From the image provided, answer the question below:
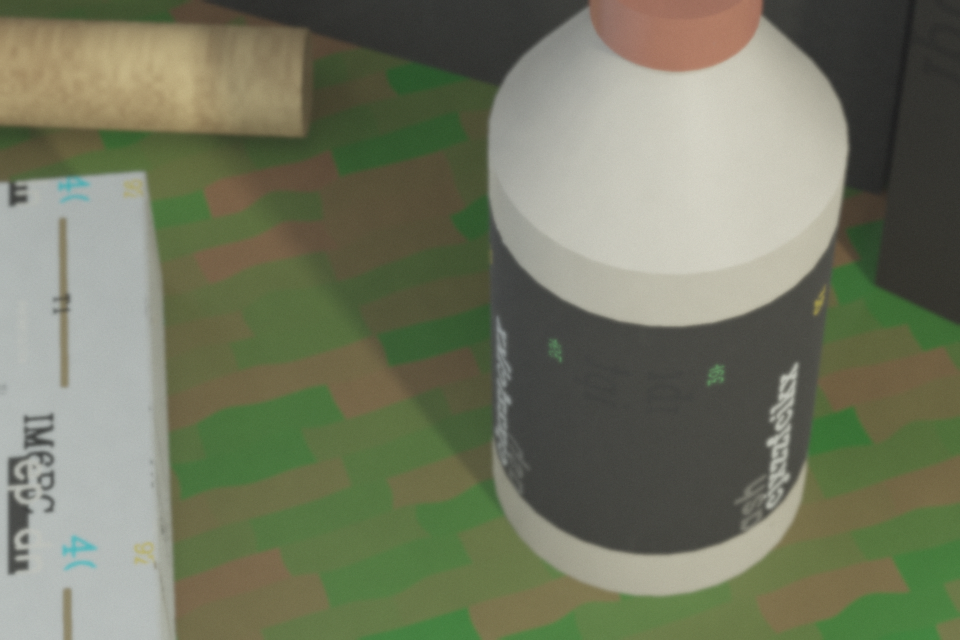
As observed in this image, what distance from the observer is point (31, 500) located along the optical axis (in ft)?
1.908

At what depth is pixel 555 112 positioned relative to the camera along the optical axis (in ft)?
1.744

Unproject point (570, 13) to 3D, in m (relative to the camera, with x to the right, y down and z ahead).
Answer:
(0.020, -0.069, 0.670)

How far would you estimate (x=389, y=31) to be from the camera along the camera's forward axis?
69.8 cm

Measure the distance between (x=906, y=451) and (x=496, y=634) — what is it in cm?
9.8

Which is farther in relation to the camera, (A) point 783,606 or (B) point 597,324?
(A) point 783,606

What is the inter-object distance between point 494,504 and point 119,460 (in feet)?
0.277

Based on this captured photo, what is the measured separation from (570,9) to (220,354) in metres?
0.110

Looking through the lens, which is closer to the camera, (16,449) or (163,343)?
(16,449)

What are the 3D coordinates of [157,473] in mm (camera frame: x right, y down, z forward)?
(-64, 30, 592)

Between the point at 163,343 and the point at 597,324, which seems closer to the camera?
the point at 597,324

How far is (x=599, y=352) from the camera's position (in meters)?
0.551

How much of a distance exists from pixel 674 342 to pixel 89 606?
0.122 meters

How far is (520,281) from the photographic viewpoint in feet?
1.816

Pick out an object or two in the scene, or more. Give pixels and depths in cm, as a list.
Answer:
- bottle (659,289): 53.2 cm

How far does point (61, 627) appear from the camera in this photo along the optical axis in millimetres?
564

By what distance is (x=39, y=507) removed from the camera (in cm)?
58.0

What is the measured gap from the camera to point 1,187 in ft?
2.068
